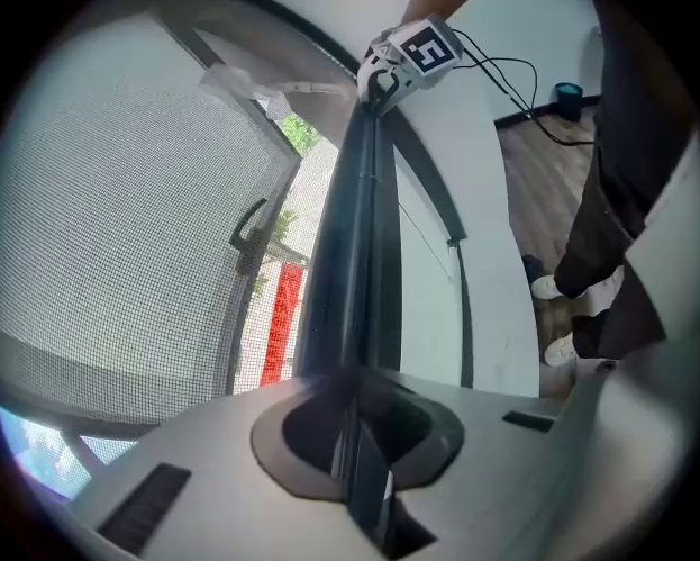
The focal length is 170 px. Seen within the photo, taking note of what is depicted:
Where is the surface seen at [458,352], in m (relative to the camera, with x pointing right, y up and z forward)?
(0.503, -0.332, 0.667)

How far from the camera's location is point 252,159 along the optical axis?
37.3 cm

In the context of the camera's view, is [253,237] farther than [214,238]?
Yes

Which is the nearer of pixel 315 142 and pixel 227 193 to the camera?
pixel 227 193

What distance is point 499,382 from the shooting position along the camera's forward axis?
0.51 metres

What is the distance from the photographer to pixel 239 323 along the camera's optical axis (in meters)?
0.32

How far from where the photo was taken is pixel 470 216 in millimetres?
701

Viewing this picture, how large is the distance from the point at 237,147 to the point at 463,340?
3.653ft

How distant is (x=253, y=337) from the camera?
1.104 ft

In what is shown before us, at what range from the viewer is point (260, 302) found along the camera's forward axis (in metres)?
0.36

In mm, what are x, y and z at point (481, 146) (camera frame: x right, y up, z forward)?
(440, 455, 395)

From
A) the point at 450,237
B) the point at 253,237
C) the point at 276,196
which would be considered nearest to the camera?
the point at 253,237

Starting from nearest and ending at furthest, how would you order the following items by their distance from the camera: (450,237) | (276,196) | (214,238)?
1. (214,238)
2. (276,196)
3. (450,237)

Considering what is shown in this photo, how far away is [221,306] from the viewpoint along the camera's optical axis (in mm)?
304

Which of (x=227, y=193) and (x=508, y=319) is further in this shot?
(x=508, y=319)

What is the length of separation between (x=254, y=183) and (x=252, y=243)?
180mm

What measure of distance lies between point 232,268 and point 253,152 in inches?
13.20

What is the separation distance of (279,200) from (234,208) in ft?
0.42

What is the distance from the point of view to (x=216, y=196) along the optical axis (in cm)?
29.7

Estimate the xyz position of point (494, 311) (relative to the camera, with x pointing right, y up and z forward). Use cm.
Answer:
(67.2, -14.5, 63.7)

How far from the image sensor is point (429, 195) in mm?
647

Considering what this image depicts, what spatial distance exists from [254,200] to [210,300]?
27.2 centimetres

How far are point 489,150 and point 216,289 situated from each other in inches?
35.01
